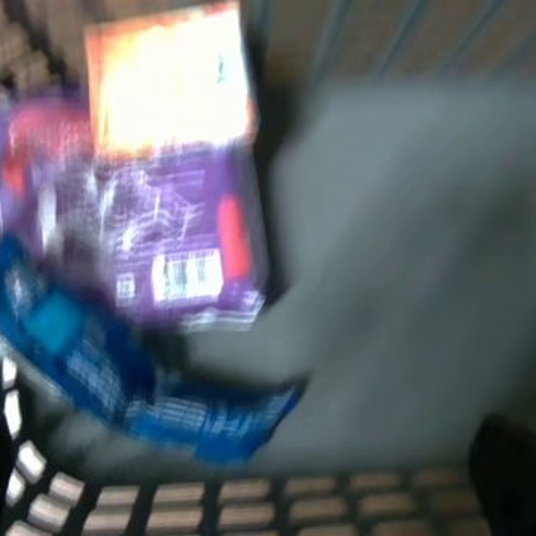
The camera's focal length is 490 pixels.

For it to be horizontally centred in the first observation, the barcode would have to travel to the right.
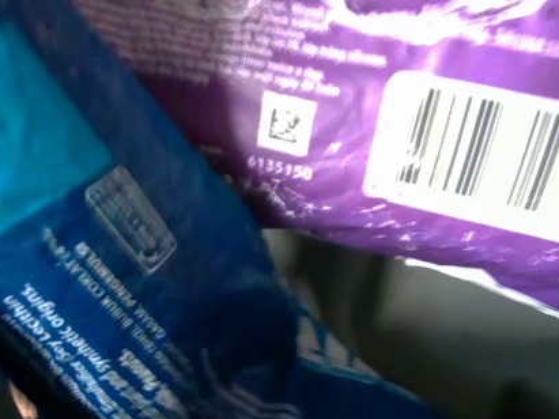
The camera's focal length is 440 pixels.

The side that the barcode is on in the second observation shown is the right.
